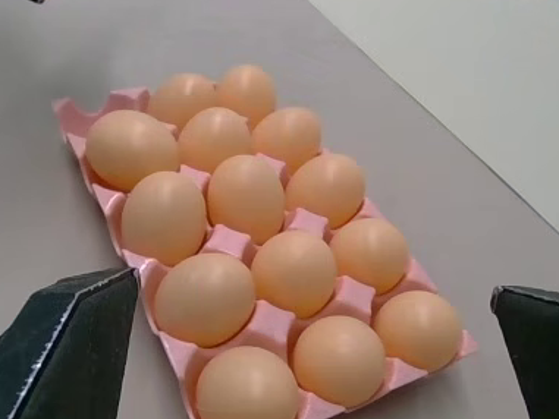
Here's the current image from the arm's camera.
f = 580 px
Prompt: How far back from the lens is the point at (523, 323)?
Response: It's roughly 9.2cm from the lens.

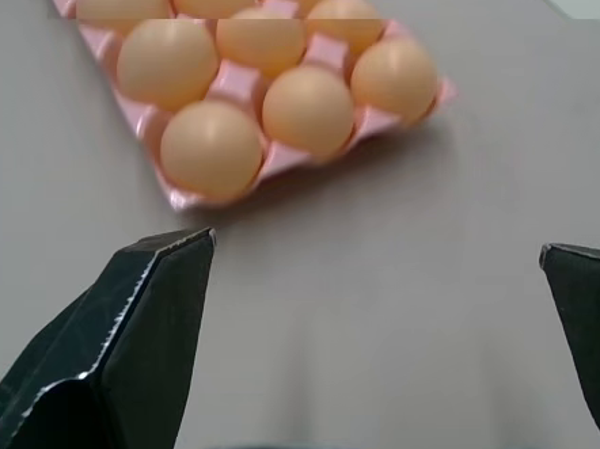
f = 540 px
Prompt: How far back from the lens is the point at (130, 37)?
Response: It's roughly 23.0cm from the lens.

